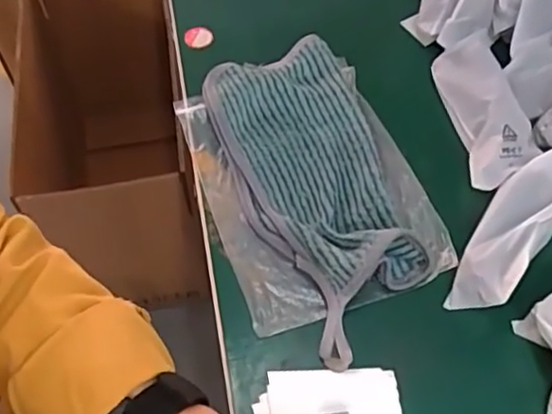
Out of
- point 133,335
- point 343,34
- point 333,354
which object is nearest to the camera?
point 133,335

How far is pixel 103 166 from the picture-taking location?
1437 millimetres

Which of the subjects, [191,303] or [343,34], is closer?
[343,34]

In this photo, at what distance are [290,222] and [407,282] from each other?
0.288ft

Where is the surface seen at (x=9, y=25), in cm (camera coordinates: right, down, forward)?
(-55.1, -37.6, 130.4)

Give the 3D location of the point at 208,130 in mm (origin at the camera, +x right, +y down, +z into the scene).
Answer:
(-52, -59, 484)

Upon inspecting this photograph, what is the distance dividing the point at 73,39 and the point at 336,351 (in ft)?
3.602

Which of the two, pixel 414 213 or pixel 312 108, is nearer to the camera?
pixel 414 213

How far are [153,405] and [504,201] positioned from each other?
26.9cm

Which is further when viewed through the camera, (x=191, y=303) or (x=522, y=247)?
(x=191, y=303)

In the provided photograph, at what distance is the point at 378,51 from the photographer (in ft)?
1.860

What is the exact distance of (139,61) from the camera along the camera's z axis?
4.358 feet

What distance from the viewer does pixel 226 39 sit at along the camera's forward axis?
59.1 centimetres

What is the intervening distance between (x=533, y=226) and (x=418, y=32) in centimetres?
21.0

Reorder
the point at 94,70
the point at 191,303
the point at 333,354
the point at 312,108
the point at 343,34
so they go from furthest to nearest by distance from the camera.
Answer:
1. the point at 94,70
2. the point at 191,303
3. the point at 343,34
4. the point at 312,108
5. the point at 333,354

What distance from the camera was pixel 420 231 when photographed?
0.430 meters

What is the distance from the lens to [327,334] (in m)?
0.402

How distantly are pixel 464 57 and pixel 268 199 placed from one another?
0.635 feet

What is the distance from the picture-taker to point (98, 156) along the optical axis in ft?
4.697

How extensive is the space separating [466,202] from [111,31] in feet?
3.343

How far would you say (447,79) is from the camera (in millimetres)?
497

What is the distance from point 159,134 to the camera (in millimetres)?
1427

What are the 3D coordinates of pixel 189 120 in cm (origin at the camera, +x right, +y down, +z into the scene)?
(-6.7, -6.7, 48.9)
